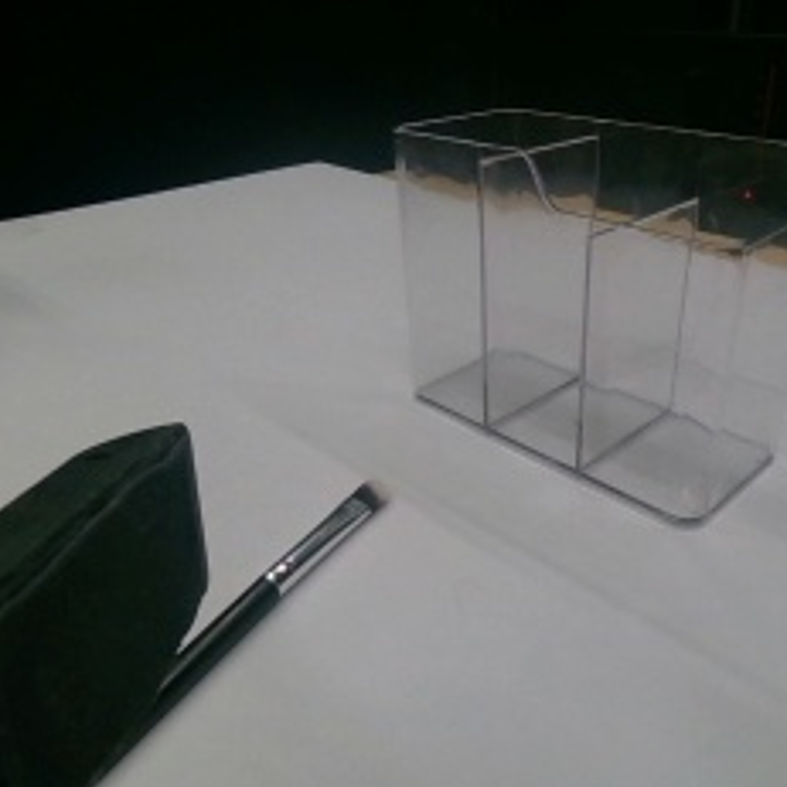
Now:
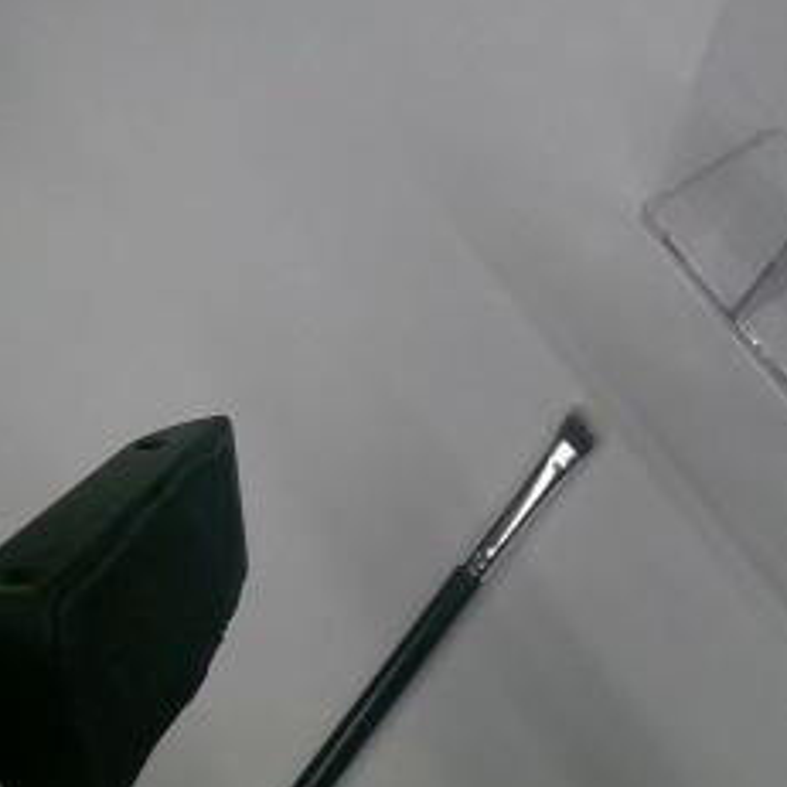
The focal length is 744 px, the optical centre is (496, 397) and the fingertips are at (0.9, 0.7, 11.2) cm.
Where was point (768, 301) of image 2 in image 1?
[514, 418]
